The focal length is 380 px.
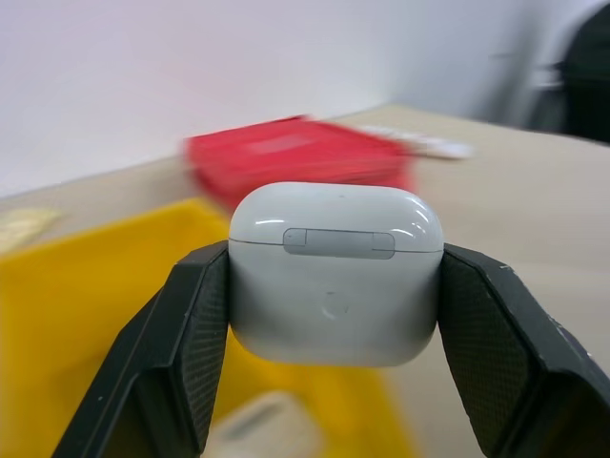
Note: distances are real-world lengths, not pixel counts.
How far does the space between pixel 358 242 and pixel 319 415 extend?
4.73 inches

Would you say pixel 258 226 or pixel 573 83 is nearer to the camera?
pixel 258 226

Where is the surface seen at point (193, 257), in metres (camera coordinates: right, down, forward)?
(-0.026, 0.006, 0.087)

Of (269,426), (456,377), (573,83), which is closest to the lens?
(456,377)

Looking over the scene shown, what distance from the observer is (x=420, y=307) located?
3.40 inches

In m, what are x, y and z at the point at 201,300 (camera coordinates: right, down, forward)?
(-0.020, 0.013, 0.071)

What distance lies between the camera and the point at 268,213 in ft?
0.281

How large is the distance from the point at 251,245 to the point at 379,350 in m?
0.038

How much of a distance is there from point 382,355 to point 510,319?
32 millimetres

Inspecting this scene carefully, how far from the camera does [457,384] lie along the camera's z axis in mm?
82

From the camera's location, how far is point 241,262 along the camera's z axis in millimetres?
88

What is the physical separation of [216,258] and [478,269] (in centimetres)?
5.7

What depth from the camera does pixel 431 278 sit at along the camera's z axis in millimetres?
87

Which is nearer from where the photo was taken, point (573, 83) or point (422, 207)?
point (422, 207)

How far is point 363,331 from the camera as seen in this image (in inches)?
3.37

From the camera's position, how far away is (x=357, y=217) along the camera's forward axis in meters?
0.085

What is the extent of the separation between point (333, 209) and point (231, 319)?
3.7cm

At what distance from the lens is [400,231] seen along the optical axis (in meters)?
0.084

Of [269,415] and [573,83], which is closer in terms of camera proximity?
[269,415]

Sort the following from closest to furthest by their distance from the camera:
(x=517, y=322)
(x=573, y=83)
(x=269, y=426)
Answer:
1. (x=517, y=322)
2. (x=269, y=426)
3. (x=573, y=83)

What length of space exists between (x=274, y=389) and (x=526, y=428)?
5.74 inches

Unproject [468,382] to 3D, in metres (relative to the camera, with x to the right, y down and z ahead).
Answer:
(0.033, 0.031, 0.075)

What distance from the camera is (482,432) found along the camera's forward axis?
0.069 meters
